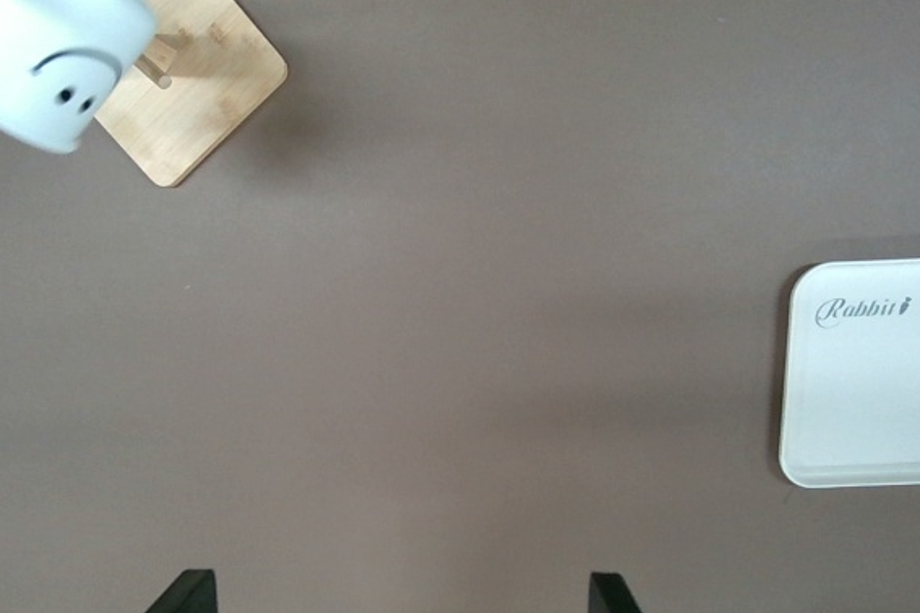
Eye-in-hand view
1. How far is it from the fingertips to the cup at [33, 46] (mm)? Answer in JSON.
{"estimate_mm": 301}
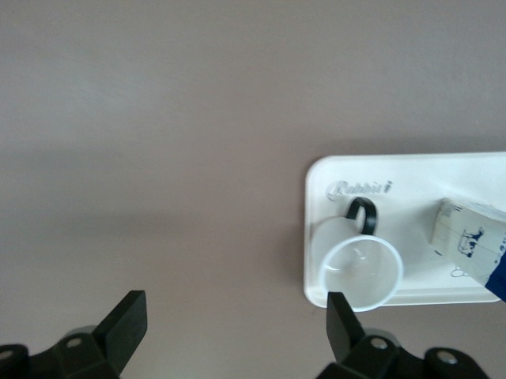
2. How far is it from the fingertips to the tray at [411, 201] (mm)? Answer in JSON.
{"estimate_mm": 339}
